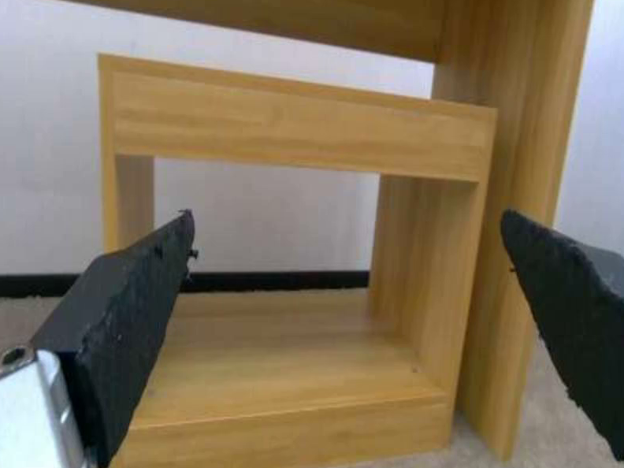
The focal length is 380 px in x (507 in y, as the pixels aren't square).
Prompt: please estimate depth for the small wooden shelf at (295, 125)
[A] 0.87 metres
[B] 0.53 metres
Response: B

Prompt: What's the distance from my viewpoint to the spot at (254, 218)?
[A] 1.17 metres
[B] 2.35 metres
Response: A

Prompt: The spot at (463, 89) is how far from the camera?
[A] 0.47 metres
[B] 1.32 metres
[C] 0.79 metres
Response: C

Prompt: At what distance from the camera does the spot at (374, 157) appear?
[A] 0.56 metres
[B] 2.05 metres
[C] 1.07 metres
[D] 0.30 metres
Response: A

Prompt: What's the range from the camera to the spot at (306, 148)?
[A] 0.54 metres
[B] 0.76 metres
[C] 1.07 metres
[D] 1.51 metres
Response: A

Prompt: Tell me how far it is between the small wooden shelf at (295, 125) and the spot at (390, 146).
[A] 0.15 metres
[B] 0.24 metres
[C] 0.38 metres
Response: A

